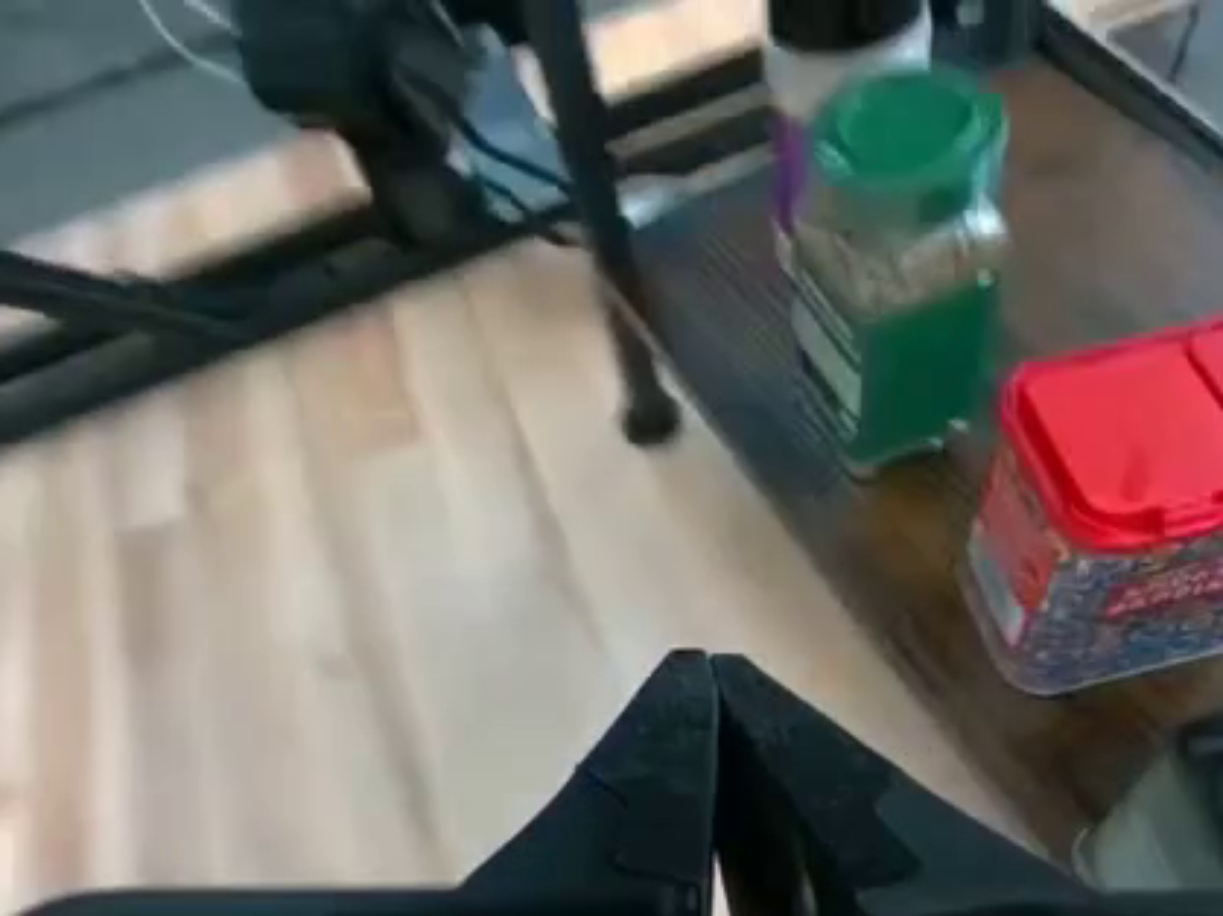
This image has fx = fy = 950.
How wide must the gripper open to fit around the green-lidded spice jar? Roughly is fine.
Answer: 51 millimetres.
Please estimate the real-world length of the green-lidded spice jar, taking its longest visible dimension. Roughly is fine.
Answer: 105 millimetres.
